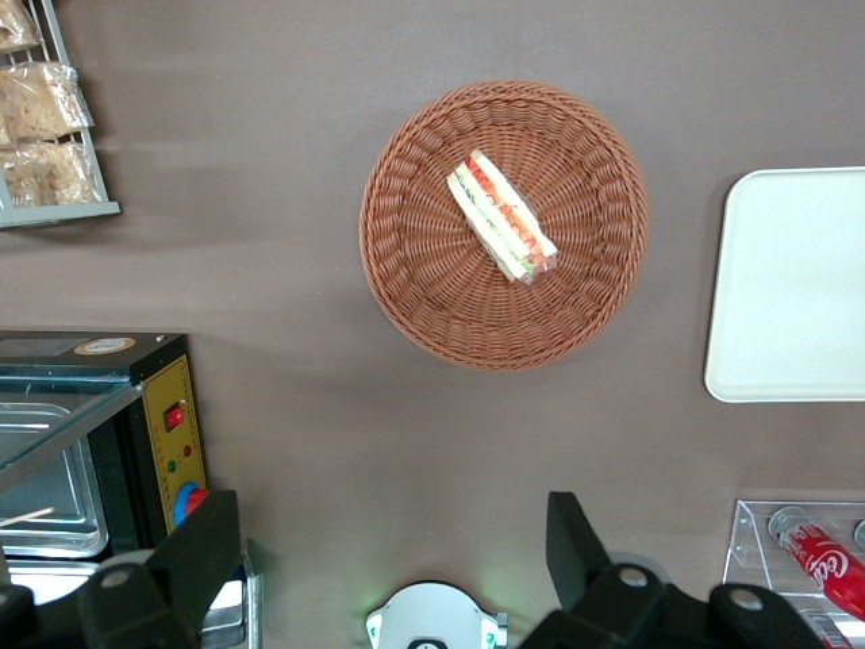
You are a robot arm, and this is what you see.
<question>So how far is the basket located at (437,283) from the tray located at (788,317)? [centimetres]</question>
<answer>40.2</answer>
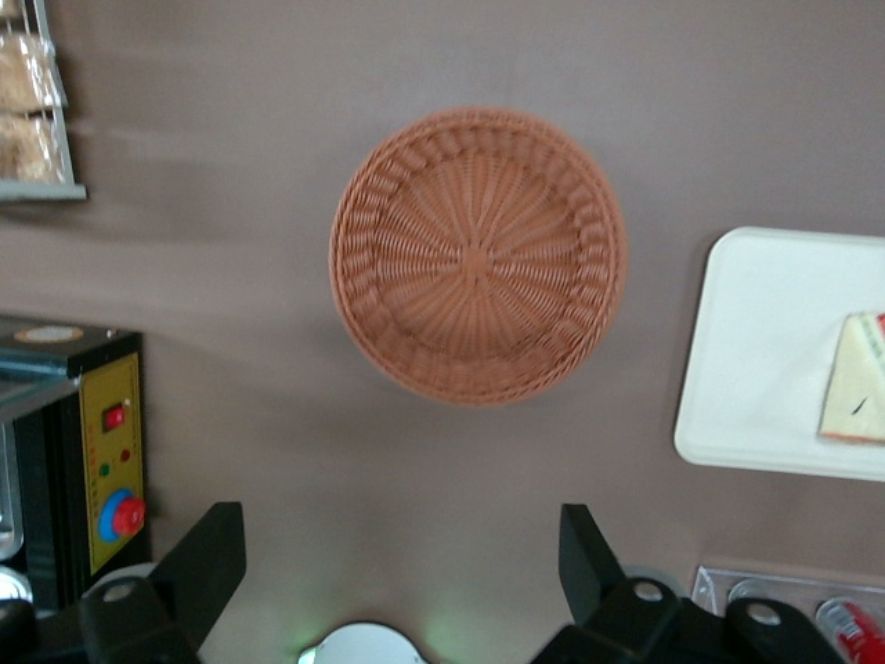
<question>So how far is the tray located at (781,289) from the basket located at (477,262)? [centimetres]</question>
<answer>32.4</answer>
